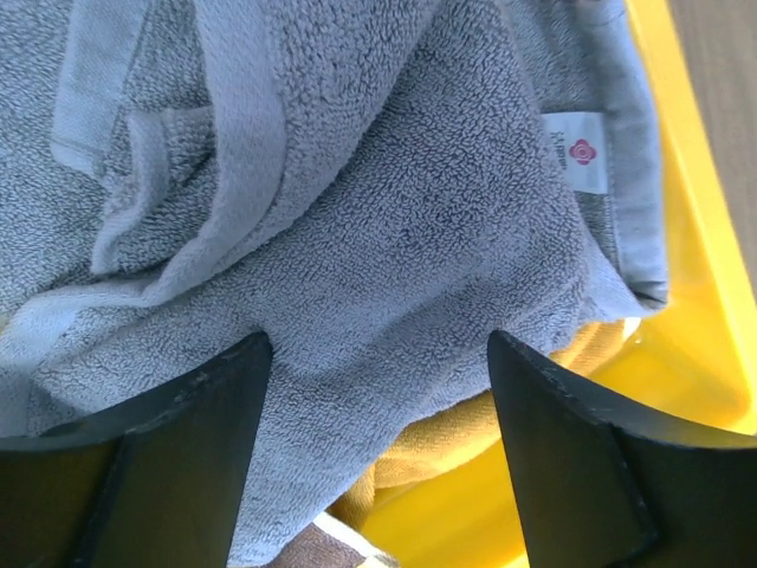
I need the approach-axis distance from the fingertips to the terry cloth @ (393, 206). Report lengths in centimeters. 1.8 centimeters along the approach axis.
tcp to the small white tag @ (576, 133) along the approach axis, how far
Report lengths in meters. Estimated 0.052 meters.
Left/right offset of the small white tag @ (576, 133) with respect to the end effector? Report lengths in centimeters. It comes to 6.7 centimeters right.
